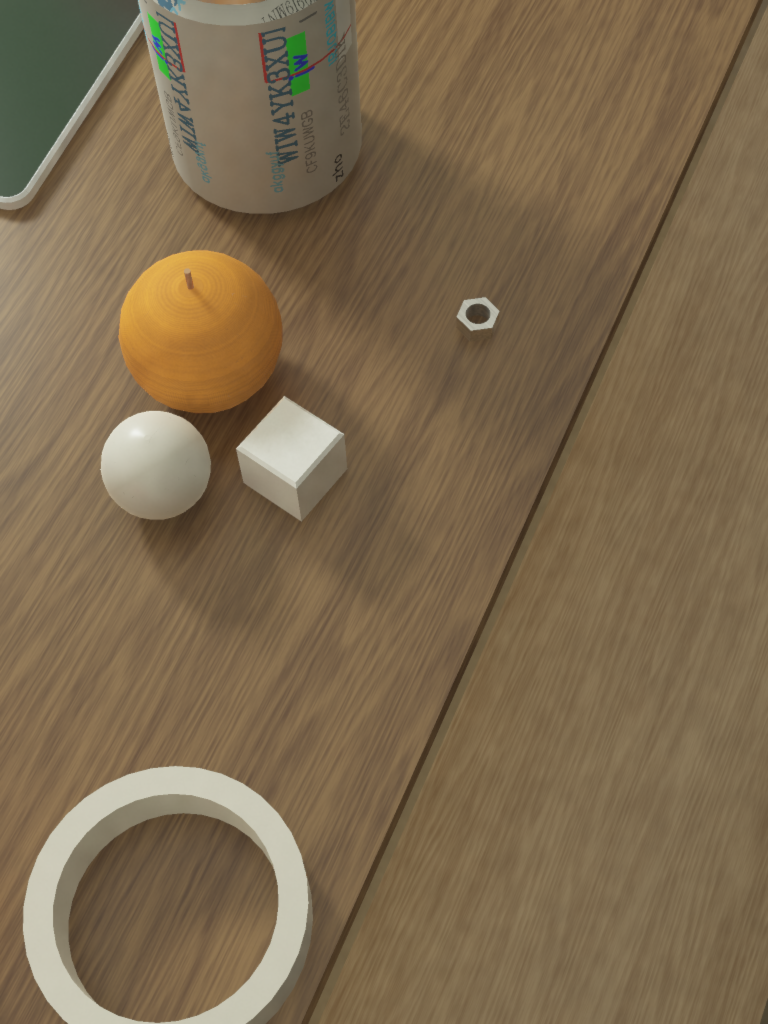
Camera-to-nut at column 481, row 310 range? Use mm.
616 mm
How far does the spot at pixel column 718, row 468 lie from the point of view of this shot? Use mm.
1319 mm
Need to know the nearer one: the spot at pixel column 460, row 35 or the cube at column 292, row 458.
The cube at column 292, row 458
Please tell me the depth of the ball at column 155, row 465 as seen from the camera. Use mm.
541 mm
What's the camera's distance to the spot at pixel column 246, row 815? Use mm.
494 mm
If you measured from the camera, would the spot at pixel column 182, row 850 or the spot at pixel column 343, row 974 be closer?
The spot at pixel column 182, row 850
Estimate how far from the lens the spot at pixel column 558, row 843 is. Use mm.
1159 mm
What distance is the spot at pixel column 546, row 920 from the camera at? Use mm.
1130 mm
